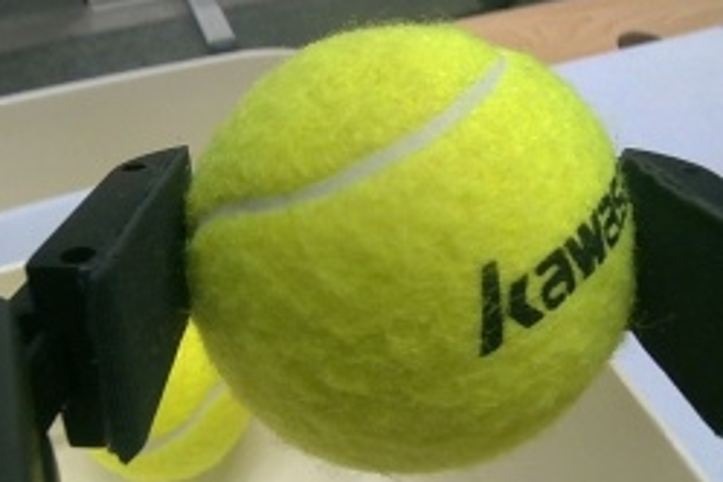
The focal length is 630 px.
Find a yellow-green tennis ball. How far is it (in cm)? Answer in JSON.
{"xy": [410, 213], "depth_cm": 6.3}
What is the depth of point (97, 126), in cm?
18.7
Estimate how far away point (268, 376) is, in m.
0.071
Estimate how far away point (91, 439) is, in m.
0.078
